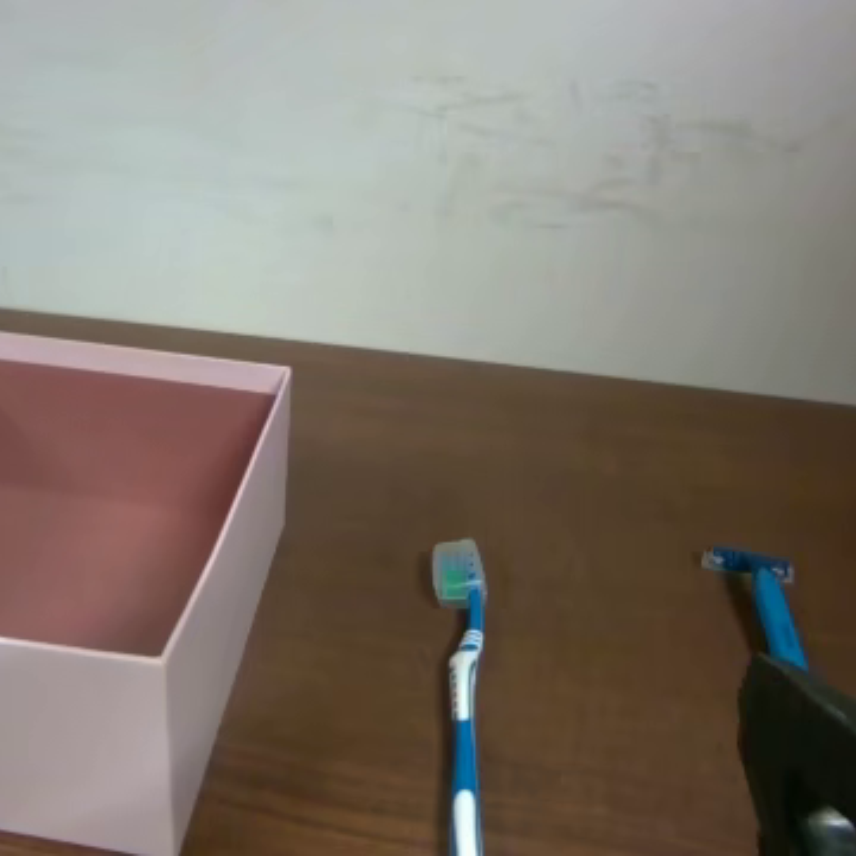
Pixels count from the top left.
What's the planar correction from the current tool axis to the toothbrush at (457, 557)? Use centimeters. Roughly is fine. right 6, down 14
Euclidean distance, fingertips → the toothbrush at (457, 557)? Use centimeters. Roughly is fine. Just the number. 29
